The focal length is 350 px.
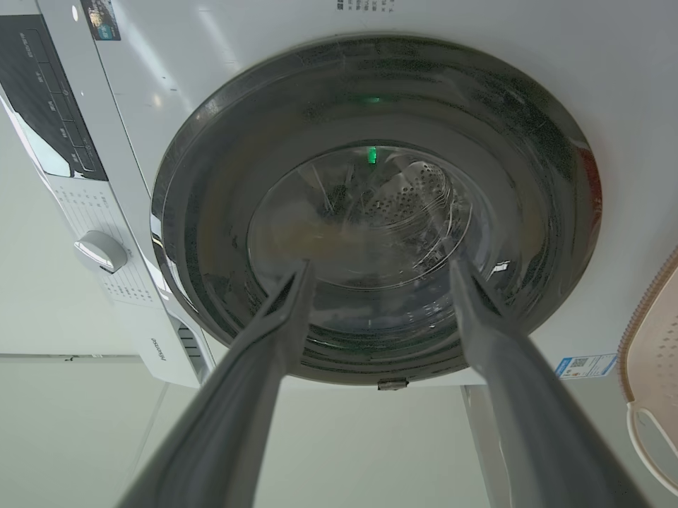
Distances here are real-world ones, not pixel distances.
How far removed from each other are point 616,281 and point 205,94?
22.29 inches

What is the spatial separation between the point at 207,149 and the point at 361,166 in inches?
6.00

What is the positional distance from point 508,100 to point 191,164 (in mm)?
279

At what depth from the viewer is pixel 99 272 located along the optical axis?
48.1cm

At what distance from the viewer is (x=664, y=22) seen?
280 millimetres

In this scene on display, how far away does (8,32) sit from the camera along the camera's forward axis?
32.8cm

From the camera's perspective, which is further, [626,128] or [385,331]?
[385,331]

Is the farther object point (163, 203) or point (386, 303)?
point (386, 303)

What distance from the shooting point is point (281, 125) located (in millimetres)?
305

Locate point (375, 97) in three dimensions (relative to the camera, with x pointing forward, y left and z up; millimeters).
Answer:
(284, -30, 129)

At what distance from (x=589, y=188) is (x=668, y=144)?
0.421 feet

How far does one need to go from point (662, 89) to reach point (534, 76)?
0.146 m

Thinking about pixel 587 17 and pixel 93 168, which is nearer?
pixel 587 17

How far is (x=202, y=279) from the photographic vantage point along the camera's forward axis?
0.415 meters

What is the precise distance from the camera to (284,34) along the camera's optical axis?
0.300m

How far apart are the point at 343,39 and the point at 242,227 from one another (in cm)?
21.1

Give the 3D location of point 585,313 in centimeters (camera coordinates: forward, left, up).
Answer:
(49.3, -37.5, -9.1)

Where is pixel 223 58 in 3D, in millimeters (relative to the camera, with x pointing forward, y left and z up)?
(316, 101, 172)

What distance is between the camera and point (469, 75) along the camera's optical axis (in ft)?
0.874

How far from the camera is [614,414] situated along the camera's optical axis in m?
0.599

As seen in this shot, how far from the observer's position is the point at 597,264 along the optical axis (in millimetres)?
439
